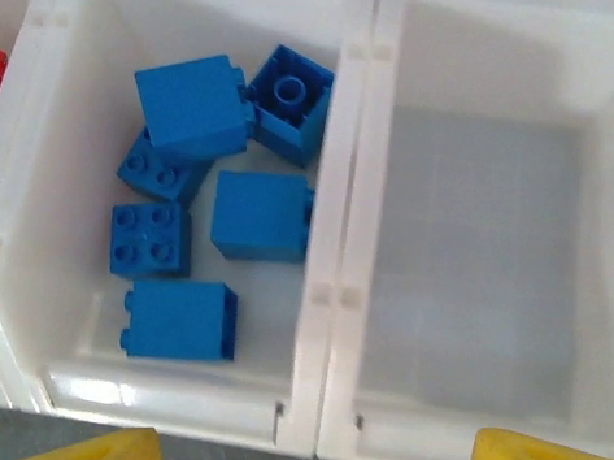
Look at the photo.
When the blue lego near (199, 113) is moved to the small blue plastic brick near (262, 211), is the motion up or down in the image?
down

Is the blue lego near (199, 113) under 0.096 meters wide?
yes

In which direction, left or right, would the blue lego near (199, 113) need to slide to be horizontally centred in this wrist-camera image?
right

